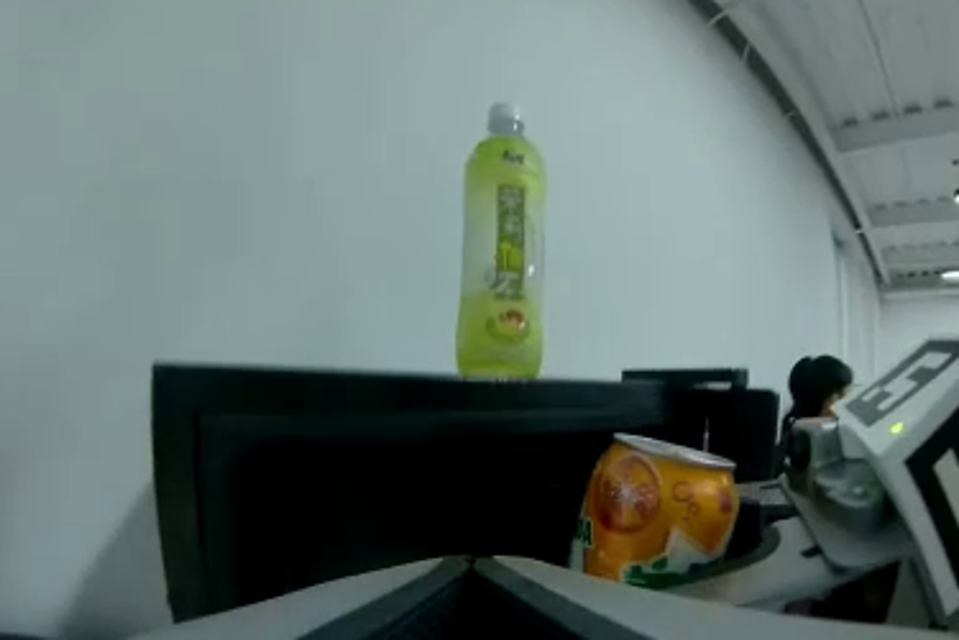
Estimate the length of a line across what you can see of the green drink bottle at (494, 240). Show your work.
Actual span ≈ 5.4 cm
Edge pixels: (463, 240), (539, 241)
Apparent span = sqrt((539 - 463)^2 + (241 - 240)^2) = 76 px
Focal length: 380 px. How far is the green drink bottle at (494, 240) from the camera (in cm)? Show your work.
Depth = focal length * actual span / apparent span = 380 * 5.4 / 76 = 27.0 cm
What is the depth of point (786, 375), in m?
1.601
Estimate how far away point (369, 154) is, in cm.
56.4
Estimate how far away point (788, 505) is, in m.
0.133
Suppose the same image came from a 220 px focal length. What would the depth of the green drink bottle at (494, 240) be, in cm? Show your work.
Depth = focal length * actual span / apparent span = 220 * 5.4 / 76 = 15.6 cm
